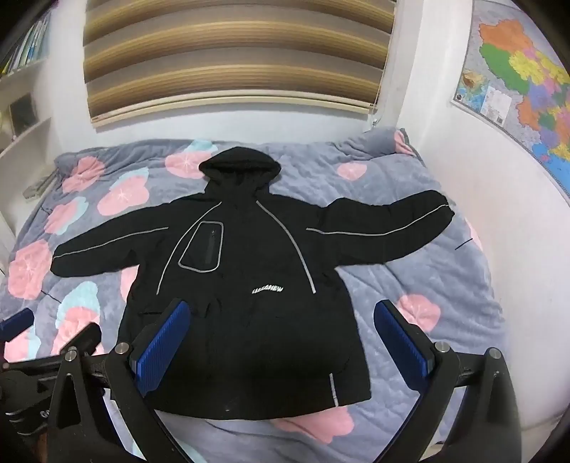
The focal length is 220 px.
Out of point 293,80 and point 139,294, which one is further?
point 293,80

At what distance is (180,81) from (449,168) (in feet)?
3.75

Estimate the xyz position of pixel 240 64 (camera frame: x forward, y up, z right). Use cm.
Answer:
(62.5, 65.1, -16.7)

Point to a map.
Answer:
(524, 78)

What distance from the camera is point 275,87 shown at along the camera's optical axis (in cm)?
72.1

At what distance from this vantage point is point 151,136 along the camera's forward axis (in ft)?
2.57

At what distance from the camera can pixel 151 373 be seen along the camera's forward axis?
64 mm

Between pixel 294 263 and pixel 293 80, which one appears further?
pixel 293 80

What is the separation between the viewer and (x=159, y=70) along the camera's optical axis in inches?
22.03

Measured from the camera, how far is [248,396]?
0.30 meters

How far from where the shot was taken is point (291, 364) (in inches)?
13.85

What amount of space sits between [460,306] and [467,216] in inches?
17.53

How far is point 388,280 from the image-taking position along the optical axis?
514mm

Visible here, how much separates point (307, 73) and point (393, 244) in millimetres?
714

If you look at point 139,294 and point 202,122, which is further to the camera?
point 202,122

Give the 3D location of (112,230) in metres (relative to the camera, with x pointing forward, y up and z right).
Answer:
(0.507, 0.019, -0.514)

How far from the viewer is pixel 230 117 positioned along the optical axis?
2.662 feet

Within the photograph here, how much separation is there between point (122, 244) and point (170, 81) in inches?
25.33
